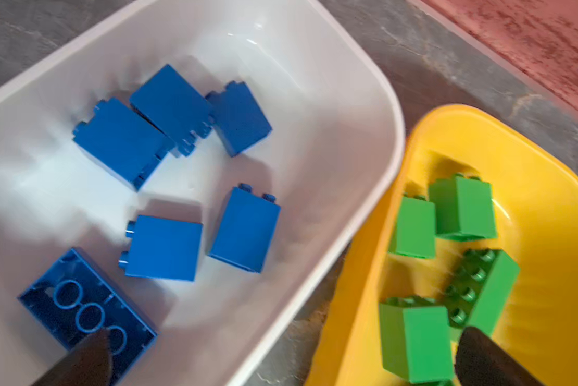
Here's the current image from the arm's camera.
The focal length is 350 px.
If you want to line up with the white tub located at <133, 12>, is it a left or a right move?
left
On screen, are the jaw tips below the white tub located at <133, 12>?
yes
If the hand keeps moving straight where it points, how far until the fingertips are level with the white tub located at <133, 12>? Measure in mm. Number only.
135
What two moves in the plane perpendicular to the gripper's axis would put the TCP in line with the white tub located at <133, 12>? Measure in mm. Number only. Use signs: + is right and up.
[-77, 64]
